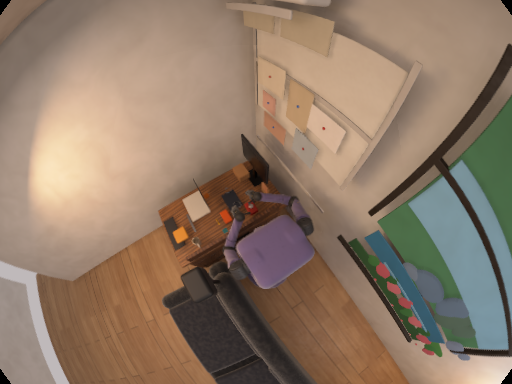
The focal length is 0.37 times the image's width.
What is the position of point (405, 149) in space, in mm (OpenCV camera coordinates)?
(737, -210, 702)

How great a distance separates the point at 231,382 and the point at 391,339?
6.736ft

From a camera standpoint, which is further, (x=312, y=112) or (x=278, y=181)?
(x=278, y=181)

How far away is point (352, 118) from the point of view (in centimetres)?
74.1

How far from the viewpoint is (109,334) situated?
1748 mm

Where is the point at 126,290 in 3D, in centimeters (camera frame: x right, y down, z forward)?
(-202.0, 153.7, 215.0)

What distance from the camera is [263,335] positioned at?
1.268 metres

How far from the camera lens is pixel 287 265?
3.346 ft

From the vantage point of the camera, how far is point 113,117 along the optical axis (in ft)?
3.526

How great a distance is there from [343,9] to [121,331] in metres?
4.176

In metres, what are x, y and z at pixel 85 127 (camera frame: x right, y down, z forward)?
(-1.305, -0.494, 0.951)

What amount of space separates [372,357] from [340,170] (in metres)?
2.911

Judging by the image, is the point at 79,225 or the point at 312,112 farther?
the point at 79,225

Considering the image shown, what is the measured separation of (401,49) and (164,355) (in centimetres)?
371.7

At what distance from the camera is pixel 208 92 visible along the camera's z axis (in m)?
1.450

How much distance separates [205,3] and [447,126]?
1549 mm

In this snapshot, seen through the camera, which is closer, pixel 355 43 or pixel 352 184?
pixel 355 43

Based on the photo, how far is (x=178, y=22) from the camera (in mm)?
812

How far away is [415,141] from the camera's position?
0.628 m

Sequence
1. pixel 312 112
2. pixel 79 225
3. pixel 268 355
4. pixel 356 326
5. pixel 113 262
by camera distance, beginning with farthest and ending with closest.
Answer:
pixel 113 262 → pixel 356 326 → pixel 79 225 → pixel 268 355 → pixel 312 112

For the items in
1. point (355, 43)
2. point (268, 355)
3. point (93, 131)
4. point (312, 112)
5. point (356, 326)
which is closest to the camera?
point (355, 43)

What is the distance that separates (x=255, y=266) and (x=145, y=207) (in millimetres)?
1800

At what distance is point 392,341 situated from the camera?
1.426 m
